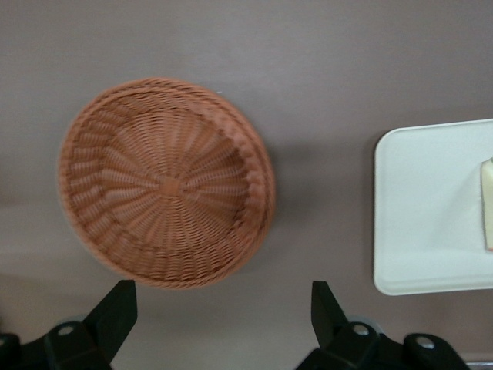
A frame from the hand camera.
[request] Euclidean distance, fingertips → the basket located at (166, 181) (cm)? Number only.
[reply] 30.2
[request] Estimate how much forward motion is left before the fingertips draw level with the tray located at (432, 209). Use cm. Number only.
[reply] 27.9
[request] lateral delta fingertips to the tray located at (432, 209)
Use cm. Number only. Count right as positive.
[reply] 28.9
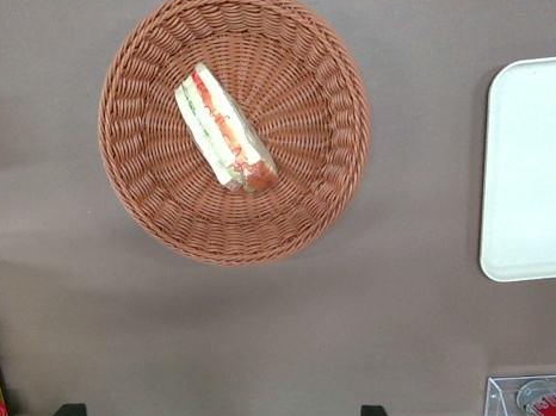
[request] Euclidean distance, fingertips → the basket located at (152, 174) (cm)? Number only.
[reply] 43.8
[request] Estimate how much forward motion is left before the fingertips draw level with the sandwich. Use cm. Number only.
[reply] 31.4
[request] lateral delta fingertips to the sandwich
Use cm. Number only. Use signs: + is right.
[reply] -2.4
